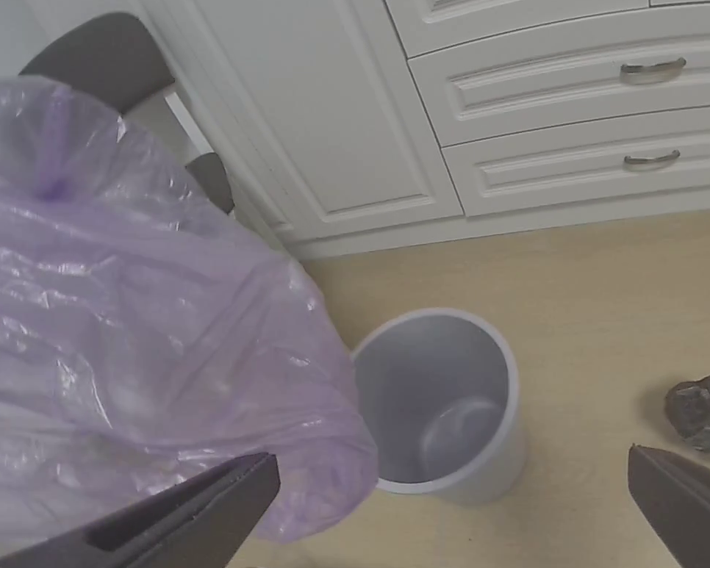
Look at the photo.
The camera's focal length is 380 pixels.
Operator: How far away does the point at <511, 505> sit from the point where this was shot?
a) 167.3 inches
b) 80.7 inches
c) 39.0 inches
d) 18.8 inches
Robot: d) 18.8 inches
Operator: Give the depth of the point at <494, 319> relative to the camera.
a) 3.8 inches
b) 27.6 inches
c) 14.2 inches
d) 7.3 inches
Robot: b) 27.6 inches
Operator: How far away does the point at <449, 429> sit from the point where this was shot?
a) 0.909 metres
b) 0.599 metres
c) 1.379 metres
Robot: b) 0.599 metres
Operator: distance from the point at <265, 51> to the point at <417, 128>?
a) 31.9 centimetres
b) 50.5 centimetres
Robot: a) 31.9 centimetres
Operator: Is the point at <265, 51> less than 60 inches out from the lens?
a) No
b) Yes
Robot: b) Yes
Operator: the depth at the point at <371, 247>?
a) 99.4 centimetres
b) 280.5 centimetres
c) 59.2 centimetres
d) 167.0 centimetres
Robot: a) 99.4 centimetres
